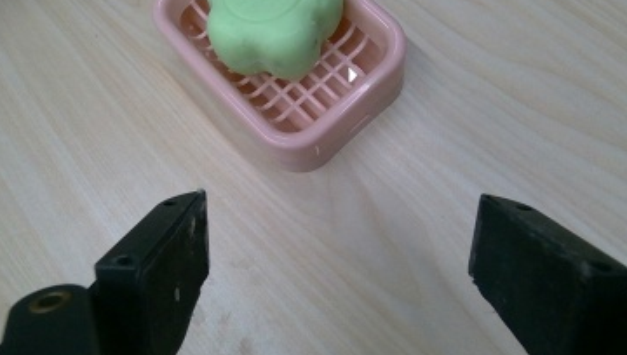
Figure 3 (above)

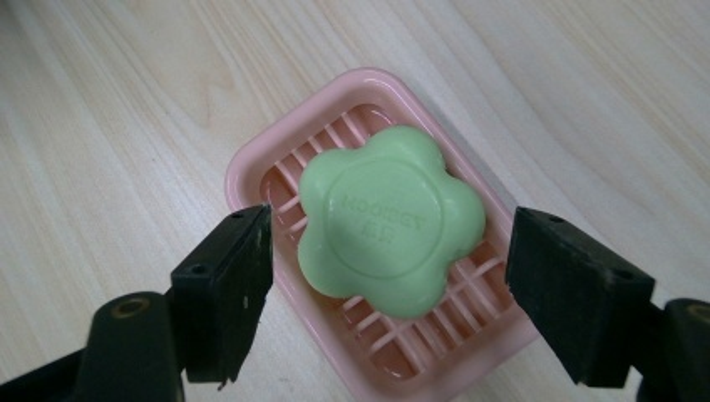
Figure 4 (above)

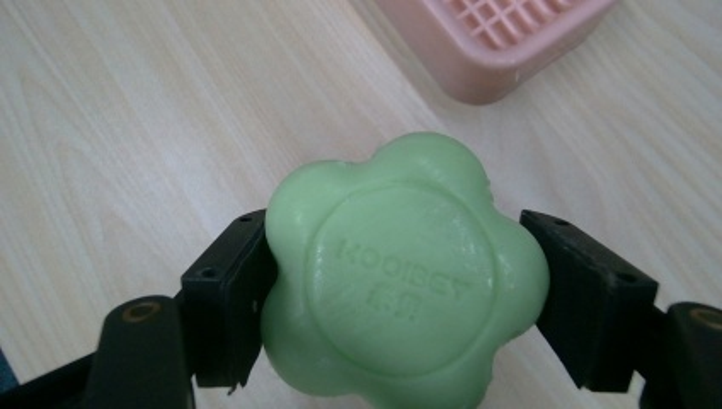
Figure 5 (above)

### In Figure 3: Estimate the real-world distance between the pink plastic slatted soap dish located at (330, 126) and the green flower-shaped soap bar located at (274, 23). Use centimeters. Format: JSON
{"estimate_cm": 5.0}

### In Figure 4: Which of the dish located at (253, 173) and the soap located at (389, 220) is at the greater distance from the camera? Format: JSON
{"estimate": "dish"}

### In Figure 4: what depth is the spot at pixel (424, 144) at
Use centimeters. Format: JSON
{"estimate_cm": 12.2}

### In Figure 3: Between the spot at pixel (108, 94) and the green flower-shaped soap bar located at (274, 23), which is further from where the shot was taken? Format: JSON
{"estimate": "spot at pixel (108, 94)"}

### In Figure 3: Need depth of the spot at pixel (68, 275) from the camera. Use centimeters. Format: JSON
{"estimate_cm": 20.0}

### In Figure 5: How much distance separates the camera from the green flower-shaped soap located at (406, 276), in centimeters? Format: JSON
{"estimate_cm": 6.9}

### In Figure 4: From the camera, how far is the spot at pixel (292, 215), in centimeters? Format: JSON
{"estimate_cm": 14.6}

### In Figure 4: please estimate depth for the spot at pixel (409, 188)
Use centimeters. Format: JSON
{"estimate_cm": 11.8}

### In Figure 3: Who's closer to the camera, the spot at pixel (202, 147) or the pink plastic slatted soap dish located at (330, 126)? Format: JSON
{"estimate": "pink plastic slatted soap dish located at (330, 126)"}

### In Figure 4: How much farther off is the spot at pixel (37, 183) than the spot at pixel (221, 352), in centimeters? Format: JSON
{"estimate_cm": 12.5}

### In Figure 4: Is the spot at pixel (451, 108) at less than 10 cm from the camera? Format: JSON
{"estimate": false}

